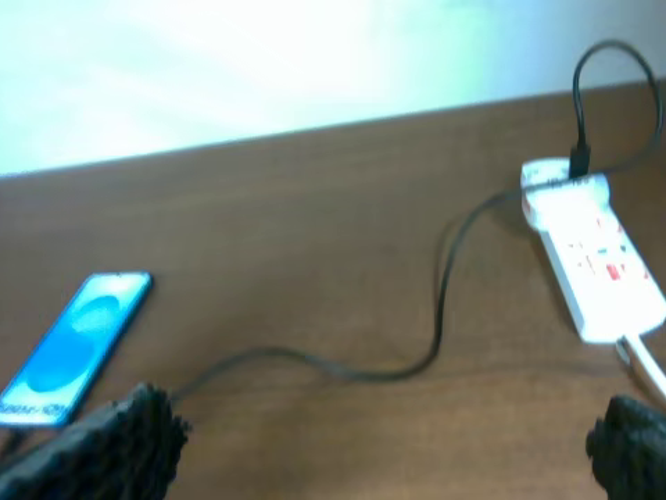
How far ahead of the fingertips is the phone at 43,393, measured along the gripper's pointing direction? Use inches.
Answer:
8.1 in
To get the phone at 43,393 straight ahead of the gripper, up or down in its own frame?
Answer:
down
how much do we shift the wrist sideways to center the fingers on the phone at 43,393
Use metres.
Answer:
left by 0.282 m
